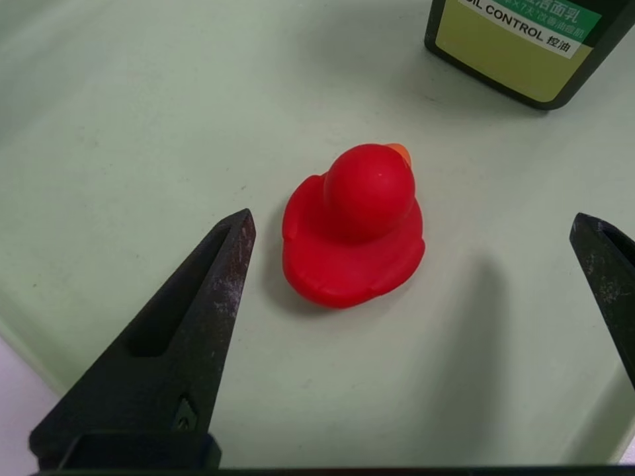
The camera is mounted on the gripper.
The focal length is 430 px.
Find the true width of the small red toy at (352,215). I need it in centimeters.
Approximately 4.3 cm.
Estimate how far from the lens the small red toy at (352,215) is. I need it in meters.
Approximately 0.117 m.
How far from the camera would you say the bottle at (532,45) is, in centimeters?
Approximately 14.3 cm.
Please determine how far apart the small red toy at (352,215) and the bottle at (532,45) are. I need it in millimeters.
Approximately 88 mm.
